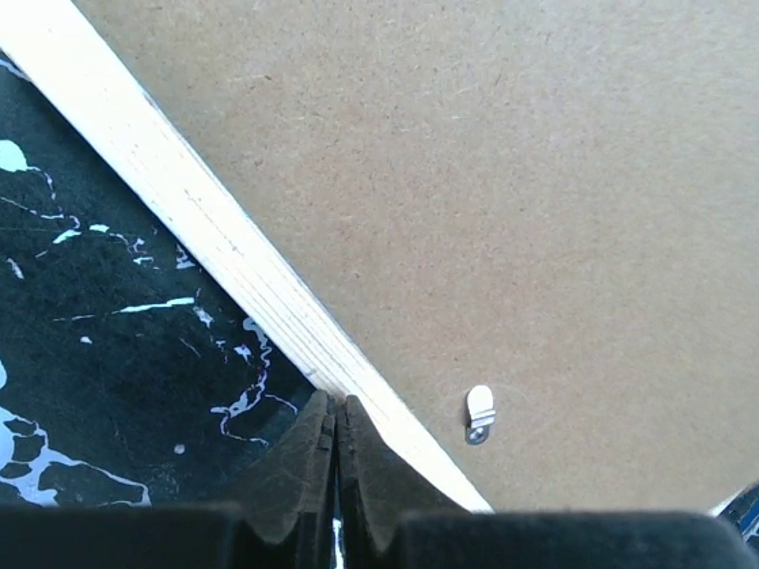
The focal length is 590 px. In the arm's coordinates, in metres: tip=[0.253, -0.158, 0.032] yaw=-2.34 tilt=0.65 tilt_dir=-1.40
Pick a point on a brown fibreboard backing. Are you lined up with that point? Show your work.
Brown fibreboard backing: pixel (588, 196)
Spot straight below the gripper: (306, 371)
Offset right in the picture ~ 0.080 m
Offset up in the picture ~ 0.047 m
Picture right, in the arm's axes = (cos(yaw), sin(yaw)) = (cos(-2.34), sin(-2.34)) = (-0.696, -0.718)
Picture up, in the arm's axes = (-sin(yaw), cos(yaw)) = (0.718, -0.696)
Move = offset right * picture right + offset up * picture up = 0.080 * (-0.696, -0.718) + 0.047 * (0.718, -0.696) = (-0.022, -0.090) m
Goal = tip + move = (0.253, -0.158) + (-0.022, -0.090) = (0.231, -0.248) m
Length of the move = sqrt((-0.022)**2 + (-0.090)**2) = 0.093 m
Lined up (within 0.02 m)? 0.093 >= 0.02, so no
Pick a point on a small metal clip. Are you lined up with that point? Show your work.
Small metal clip: pixel (479, 397)
Spot straight below the gripper: (306, 371)
Offset right in the picture ~ 0.052 m
Offset up in the picture ~ -0.014 m
Picture right, in the arm's axes = (cos(yaw), sin(yaw)) = (cos(-2.34), sin(-2.34)) = (-0.696, -0.718)
Picture up, in the arm's axes = (-sin(yaw), cos(yaw)) = (0.718, -0.696)
Move = offset right * picture right + offset up * picture up = 0.052 * (-0.696, -0.718) + (-0.014) * (0.718, -0.696) = (-0.046, -0.028) m
Goal = tip + move = (0.253, -0.158) + (-0.046, -0.028) = (0.207, -0.186) m
Length of the move = sqrt((-0.046)**2 + (-0.028)**2) = 0.054 m
Lined up (within 0.02 m)? 0.054 >= 0.02, so no
